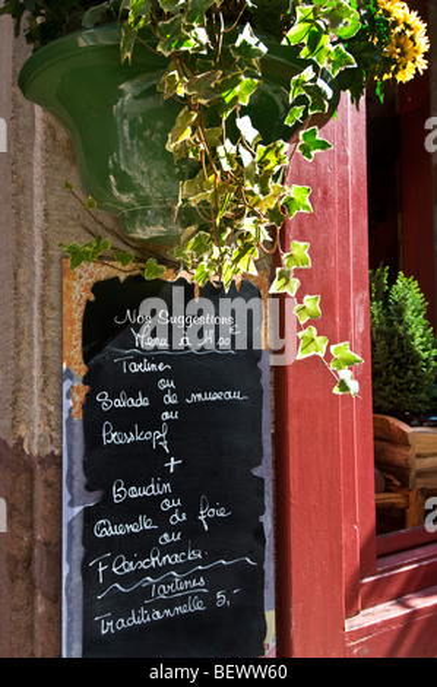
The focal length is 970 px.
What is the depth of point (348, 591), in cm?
198.7
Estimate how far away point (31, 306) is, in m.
1.653
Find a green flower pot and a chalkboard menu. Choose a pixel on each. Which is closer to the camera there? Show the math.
Green flower pot: at (130, 124), depth: about 145.3 cm
Chalkboard menu: at (167, 475), depth: about 174.4 cm
Comparison: 145.3 < 174.4
Closer to the camera: green flower pot
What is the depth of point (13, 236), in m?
1.668
